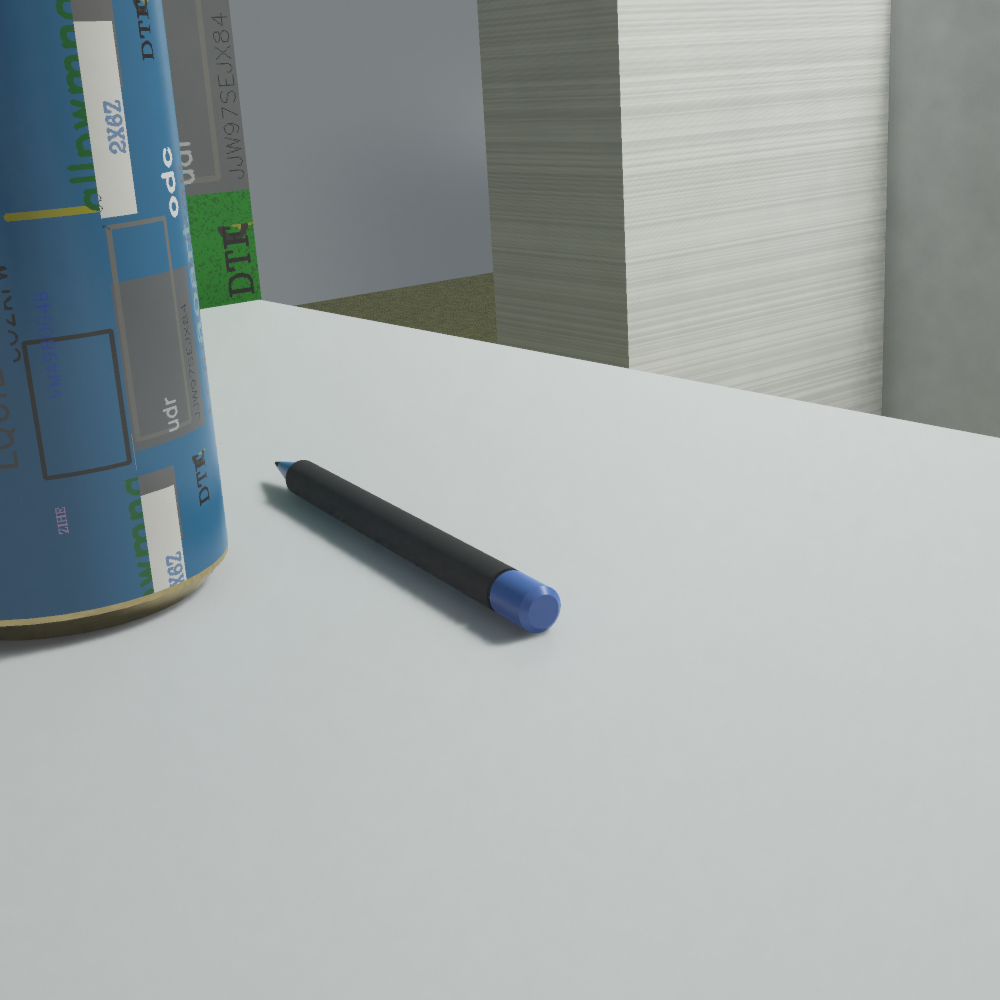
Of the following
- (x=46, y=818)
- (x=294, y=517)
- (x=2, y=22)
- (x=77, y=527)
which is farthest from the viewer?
(x=294, y=517)

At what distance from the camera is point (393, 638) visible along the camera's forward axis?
20.4 cm

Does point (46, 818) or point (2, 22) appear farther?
point (2, 22)

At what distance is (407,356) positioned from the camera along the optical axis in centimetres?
40.6

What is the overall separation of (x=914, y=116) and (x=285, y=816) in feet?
3.843

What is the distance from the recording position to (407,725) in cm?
17.6

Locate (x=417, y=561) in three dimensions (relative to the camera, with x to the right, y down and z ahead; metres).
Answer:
(-0.013, 0.010, 0.227)

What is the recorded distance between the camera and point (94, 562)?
0.678ft

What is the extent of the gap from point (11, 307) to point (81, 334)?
0.033ft

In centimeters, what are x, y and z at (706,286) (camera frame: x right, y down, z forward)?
(16.7, -17.2, 112.6)

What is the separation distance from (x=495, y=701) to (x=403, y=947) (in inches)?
2.09

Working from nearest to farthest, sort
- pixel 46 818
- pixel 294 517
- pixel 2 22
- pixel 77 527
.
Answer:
pixel 46 818 < pixel 2 22 < pixel 77 527 < pixel 294 517

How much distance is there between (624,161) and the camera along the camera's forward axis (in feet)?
3.433

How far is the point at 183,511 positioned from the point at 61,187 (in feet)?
0.171

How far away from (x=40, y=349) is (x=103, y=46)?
0.043m

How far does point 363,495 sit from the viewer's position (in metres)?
0.249

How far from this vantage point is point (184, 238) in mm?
214

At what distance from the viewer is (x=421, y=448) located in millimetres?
306

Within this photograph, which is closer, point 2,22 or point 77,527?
point 2,22

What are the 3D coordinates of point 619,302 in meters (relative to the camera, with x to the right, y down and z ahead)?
(0.093, -0.153, 1.083)

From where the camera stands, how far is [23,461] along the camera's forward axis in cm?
19.9
